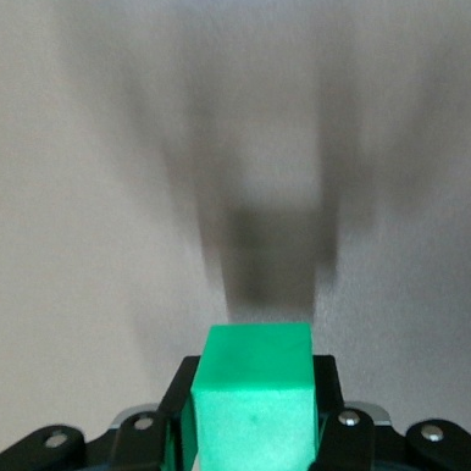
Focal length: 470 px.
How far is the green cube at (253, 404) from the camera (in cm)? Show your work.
Actual span ~ 3.2 cm
Edges: (194, 406), (315, 403)
Span in the image = sqrt((315 - 194)**2 + (406 - 403)**2) = 121 px
Depth = focal length * actual span / span in the image = 470 * 3.2 / 121 = 12.4 cm
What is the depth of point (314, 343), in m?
0.195
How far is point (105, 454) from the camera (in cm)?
11.1
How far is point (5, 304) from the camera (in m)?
0.191
